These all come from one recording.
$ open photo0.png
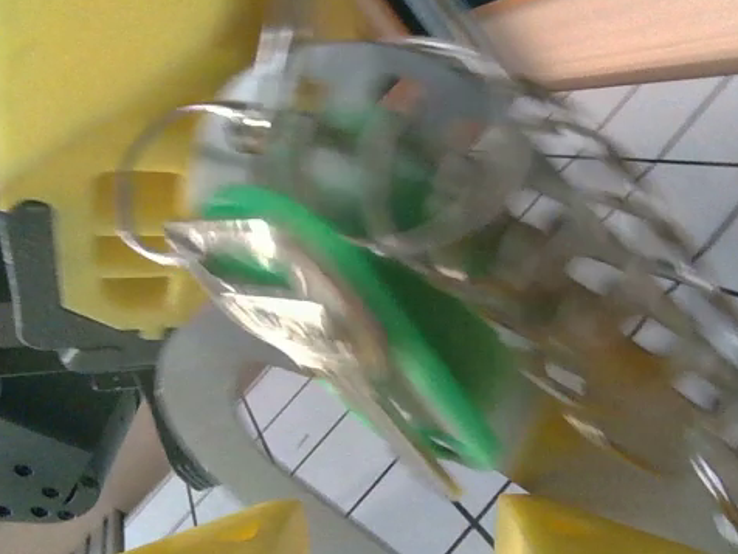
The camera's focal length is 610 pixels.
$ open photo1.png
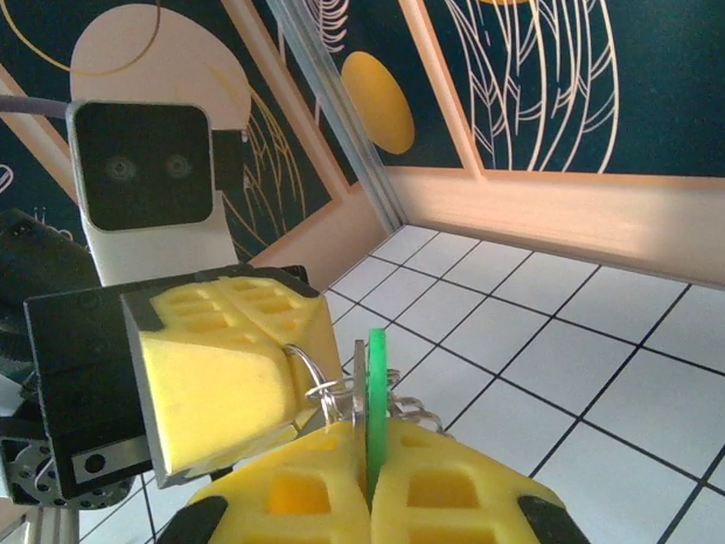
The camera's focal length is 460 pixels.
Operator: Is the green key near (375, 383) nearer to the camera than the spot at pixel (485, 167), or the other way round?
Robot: green key near (375, 383)
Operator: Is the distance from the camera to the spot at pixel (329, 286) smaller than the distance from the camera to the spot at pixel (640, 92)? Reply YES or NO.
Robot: NO
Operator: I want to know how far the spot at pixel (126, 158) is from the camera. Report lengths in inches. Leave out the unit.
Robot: 6.0
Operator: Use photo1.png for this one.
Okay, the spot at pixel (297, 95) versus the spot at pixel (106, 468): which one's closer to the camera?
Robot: spot at pixel (106, 468)
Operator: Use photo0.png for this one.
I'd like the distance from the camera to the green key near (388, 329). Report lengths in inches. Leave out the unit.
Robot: 2.8
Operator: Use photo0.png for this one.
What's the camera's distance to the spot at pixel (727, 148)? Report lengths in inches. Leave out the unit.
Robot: 17.2
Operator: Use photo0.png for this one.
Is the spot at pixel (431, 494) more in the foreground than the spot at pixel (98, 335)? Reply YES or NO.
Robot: NO
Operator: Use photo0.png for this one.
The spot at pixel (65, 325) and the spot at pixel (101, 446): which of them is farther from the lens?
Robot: spot at pixel (101, 446)
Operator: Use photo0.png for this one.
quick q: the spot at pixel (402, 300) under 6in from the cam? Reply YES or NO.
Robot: YES
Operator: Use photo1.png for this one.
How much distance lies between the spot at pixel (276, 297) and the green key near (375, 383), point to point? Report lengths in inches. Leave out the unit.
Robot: 2.9
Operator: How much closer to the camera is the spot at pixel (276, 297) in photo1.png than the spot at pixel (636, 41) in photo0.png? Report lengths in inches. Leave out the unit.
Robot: 17.4
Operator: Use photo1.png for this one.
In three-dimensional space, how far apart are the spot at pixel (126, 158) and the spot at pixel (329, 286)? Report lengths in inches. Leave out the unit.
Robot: 27.0
